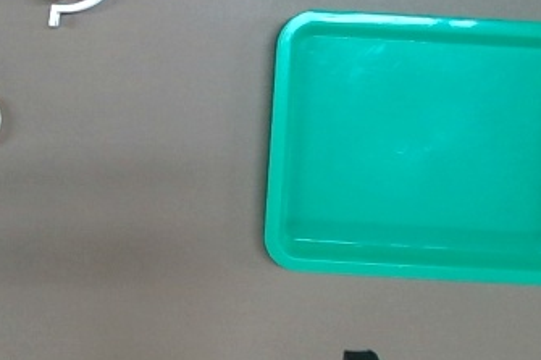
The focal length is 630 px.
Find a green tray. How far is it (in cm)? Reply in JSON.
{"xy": [440, 146], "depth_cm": 64.7}
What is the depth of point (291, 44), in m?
0.61
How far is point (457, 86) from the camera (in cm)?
63.8
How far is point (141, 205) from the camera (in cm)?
66.7
